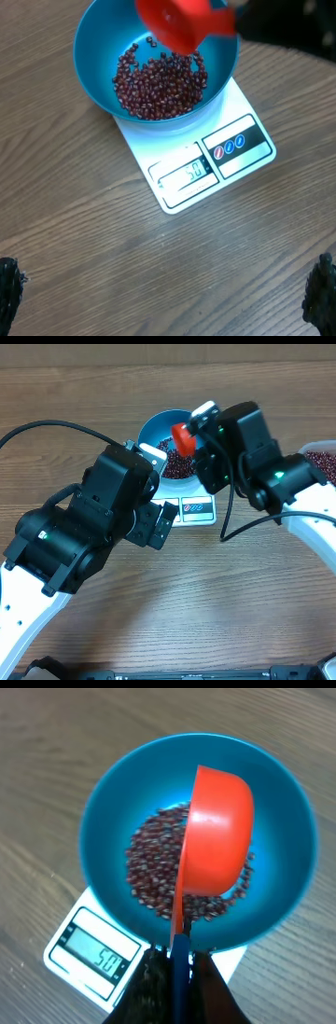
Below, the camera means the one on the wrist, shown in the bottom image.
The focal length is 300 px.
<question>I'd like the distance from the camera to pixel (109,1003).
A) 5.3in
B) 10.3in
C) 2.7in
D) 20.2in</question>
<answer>B) 10.3in</answer>
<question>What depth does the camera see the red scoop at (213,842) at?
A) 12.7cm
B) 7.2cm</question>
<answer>A) 12.7cm</answer>
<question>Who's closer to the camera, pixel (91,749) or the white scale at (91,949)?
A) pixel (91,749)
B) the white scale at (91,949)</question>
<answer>B) the white scale at (91,949)</answer>
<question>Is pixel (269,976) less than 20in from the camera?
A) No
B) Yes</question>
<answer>B) Yes</answer>
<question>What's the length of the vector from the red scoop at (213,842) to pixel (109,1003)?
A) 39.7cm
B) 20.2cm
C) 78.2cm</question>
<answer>B) 20.2cm</answer>
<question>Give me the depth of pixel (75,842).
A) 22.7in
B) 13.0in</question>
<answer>B) 13.0in</answer>
